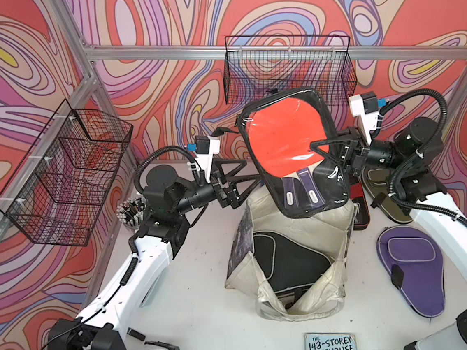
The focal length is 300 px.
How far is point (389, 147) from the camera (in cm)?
58.5
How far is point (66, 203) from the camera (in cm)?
76.0
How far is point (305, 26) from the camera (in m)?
0.89
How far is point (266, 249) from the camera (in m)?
0.89
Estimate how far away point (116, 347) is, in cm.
40.4
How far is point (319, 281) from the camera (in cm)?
70.4
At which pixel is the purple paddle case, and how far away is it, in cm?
(413, 262), 91.8 cm
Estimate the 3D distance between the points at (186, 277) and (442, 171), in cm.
99.3
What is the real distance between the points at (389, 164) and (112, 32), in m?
0.84
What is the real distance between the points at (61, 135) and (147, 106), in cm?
34.9
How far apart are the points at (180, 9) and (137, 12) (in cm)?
12.0
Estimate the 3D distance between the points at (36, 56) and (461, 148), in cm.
127.9
